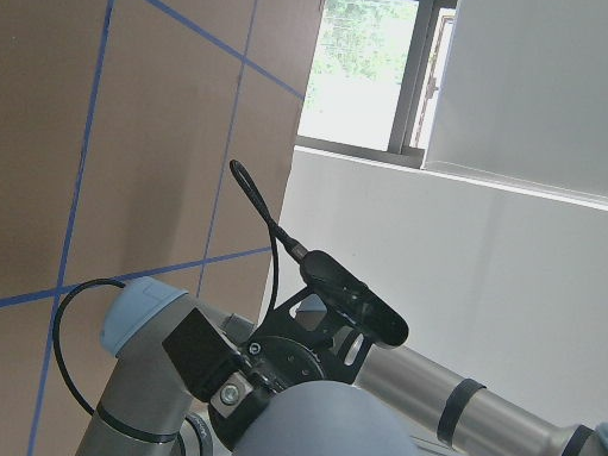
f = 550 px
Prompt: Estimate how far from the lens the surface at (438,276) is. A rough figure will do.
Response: About 95 in.

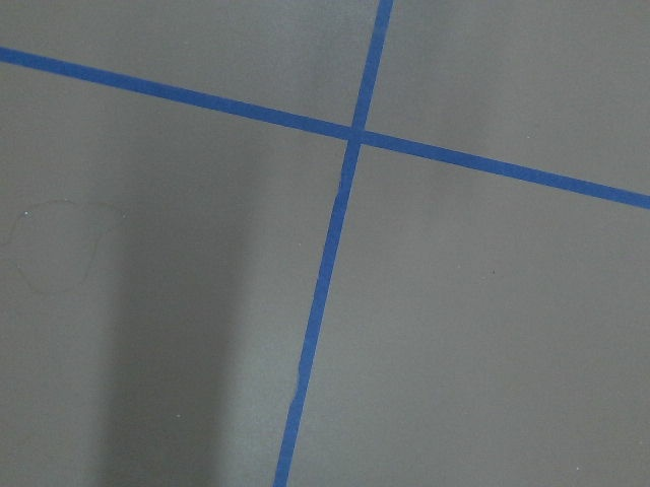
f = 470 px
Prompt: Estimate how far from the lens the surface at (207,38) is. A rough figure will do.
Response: About 14 in.

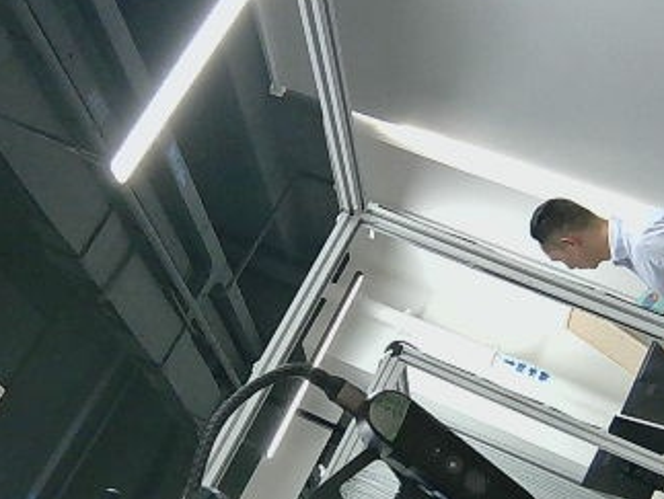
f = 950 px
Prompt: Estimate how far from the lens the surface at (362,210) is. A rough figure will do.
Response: About 61 in.

